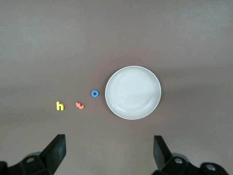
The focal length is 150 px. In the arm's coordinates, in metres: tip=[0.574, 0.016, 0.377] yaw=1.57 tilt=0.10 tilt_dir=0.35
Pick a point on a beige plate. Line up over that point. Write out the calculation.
Beige plate: pixel (133, 92)
Spot straight below the gripper: (112, 79)
Gap right in the picture: about 0.073 m
Gap up in the picture: about -0.053 m
Picture right, in the arm's axes = (cos(yaw), sin(yaw)) = (cos(1.57), sin(1.57)) = (0.001, 1.000)
Picture up, in the arm's axes = (-sin(yaw), cos(yaw)) = (-1.000, 0.001)
Move = gap right * picture right + gap up * picture up = 0.073 * (0.001, 1.000) + (-0.053) * (-1.000, 0.001) = (0.053, 0.073) m
Target = tip + move = (0.574, 0.016) + (0.053, 0.073) = (0.627, 0.089) m
Distance to move = sqrt(0.053^2 + 0.073^2) = 0.090 m
Already lined up (within 0.02 m)? 0.090 >= 0.02, so no
